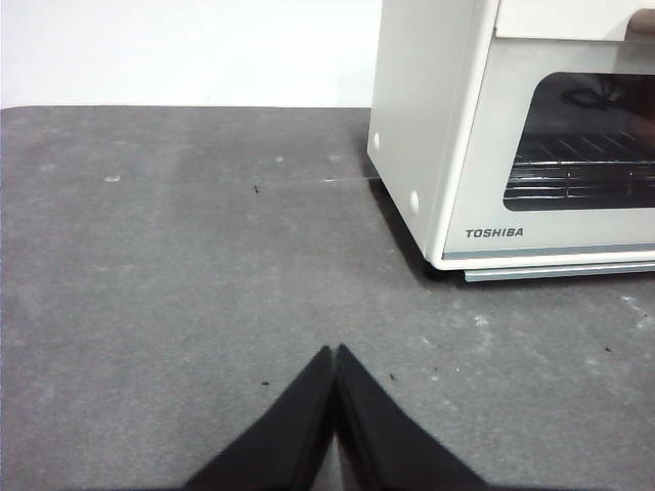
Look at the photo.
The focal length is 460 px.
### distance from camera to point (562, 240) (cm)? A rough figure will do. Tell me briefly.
Point (562, 240) appears at a camera distance of 33 cm.

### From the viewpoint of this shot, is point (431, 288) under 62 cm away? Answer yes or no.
yes

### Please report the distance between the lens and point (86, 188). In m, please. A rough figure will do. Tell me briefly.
Point (86, 188) has a depth from the camera of 0.44 m.

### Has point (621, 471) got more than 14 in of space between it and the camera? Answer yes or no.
no

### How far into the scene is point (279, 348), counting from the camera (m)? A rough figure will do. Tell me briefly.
In this image, the depth of point (279, 348) is roughly 0.29 m.

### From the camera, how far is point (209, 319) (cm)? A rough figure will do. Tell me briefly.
In camera coordinates, point (209, 319) has a depth of 30 cm.

